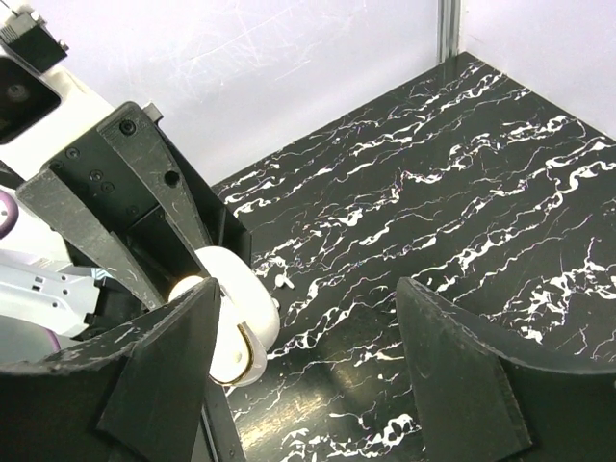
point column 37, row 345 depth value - 64 cm
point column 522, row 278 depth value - 50 cm
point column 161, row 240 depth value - 22 cm
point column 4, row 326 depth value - 68 cm
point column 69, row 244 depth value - 31 cm
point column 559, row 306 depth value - 47 cm
